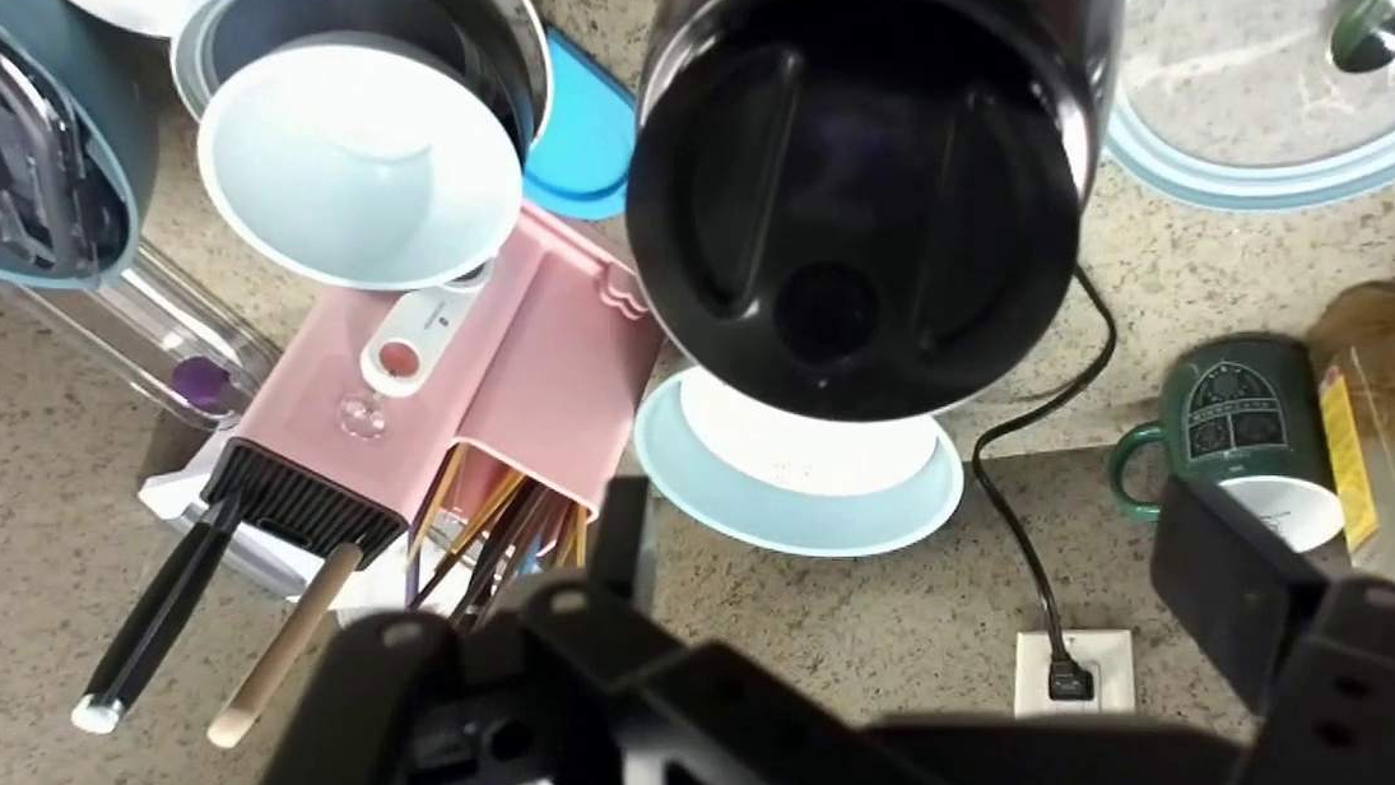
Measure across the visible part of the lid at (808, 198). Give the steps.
Actual size ≈ 11.3 cm
Edge pixels: (631, 183), (1078, 222)
Apparent size = √((1078 - 631)² + (222 - 183)²) = 449 px
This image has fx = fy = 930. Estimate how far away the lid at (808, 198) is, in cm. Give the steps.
Depth = focal length · actual size / apparent size = 930 · 11.3 / 449 = 23.4 cm
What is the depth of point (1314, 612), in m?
0.123
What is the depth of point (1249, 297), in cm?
54.9
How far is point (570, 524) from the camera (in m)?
0.582
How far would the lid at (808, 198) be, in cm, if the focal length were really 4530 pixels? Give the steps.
Depth = focal length · actual size / apparent size = 4530 · 11.3 / 449 = 114.0 cm
